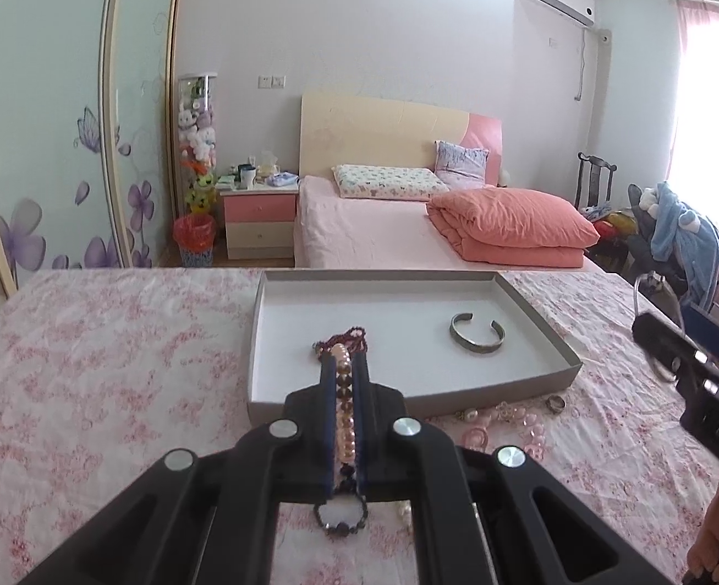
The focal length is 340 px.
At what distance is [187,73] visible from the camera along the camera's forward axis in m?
1.632

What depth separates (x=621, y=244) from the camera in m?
1.795

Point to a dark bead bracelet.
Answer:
(341, 518)

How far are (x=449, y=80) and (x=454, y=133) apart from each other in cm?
40.2

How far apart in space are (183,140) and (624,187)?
11.009 ft

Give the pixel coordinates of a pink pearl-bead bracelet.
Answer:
(345, 416)

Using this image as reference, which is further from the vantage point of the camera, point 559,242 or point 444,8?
point 444,8

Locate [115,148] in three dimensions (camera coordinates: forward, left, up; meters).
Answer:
(1.115, 1.085, 0.635)

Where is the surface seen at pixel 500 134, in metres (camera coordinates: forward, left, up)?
(2.201, -1.085, 1.181)

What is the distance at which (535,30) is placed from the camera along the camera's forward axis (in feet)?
6.016

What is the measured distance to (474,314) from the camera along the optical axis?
16.39 inches

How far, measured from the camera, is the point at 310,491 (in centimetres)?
6.0

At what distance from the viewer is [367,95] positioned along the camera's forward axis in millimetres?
1970

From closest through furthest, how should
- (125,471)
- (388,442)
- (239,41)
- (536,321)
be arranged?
1. (388,442)
2. (125,471)
3. (536,321)
4. (239,41)

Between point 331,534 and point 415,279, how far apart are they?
0.330 m

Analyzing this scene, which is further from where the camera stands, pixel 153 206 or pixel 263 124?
pixel 263 124

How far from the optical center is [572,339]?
385 mm

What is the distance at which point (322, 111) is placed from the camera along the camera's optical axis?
1.920 m

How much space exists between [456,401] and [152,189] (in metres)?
2.011
